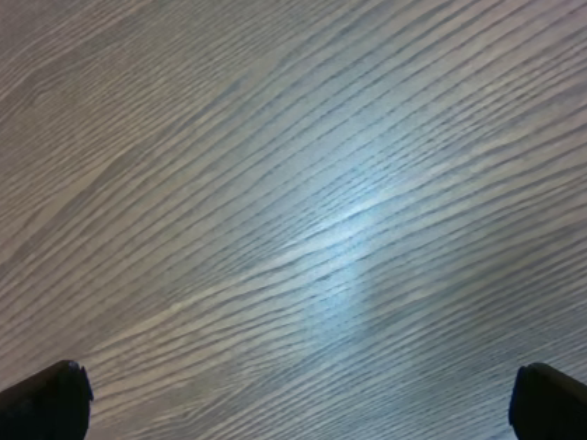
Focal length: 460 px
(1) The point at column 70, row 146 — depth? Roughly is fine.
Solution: Roughly 36 cm from the viewpoint.
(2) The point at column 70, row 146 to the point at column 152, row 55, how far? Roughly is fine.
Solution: Close to 10 cm.
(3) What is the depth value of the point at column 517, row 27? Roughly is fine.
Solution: The camera is 28 cm from the point at column 517, row 27.
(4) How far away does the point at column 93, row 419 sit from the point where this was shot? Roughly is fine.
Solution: It's 35 cm away.
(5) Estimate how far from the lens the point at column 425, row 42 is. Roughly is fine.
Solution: I'd estimate 29 cm.
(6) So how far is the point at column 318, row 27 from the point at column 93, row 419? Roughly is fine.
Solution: 33 cm or so.
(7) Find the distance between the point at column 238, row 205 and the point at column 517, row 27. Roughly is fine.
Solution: 21 cm
